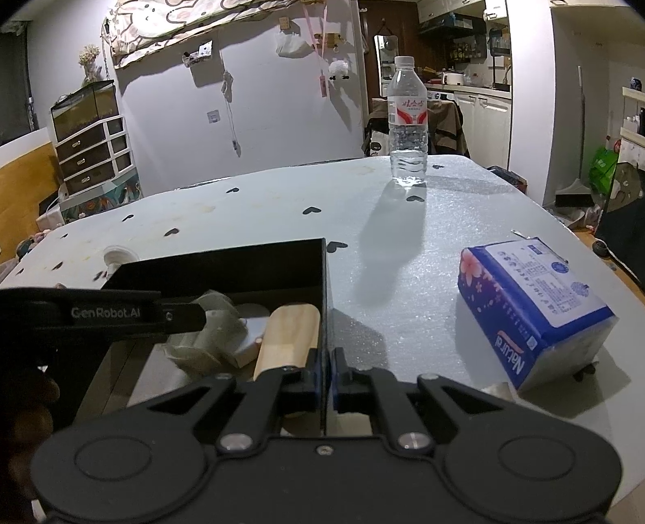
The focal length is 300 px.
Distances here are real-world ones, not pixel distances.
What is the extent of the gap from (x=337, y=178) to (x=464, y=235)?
0.286 m

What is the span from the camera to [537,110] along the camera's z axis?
48.96 inches

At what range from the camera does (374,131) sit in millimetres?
1232

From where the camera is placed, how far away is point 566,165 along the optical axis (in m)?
1.233

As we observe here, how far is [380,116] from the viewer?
46.09 inches

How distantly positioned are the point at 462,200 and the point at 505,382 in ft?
1.052

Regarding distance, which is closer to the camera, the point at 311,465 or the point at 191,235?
the point at 311,465

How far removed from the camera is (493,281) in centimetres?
19.2

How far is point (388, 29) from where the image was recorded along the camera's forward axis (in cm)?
253.2

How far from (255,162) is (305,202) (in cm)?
96.9

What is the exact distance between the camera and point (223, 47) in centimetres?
101.6

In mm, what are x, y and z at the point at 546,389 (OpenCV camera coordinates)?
(157, 87, 155)

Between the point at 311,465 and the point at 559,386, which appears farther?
the point at 559,386

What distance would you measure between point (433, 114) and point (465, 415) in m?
1.345

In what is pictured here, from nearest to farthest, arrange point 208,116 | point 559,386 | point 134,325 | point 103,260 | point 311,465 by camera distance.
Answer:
point 311,465 → point 134,325 → point 559,386 → point 103,260 → point 208,116

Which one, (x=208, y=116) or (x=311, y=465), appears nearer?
(x=311, y=465)

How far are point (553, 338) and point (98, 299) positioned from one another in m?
0.251

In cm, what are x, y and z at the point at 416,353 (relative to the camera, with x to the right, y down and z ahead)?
(6.9, 6.6, 20.7)

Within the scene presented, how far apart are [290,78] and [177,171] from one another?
0.681 m

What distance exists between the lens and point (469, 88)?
1926 millimetres

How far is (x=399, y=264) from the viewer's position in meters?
0.304

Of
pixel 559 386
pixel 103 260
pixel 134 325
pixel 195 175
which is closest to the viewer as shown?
pixel 134 325

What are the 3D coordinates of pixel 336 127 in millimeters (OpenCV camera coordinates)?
(62, -599, 1258)
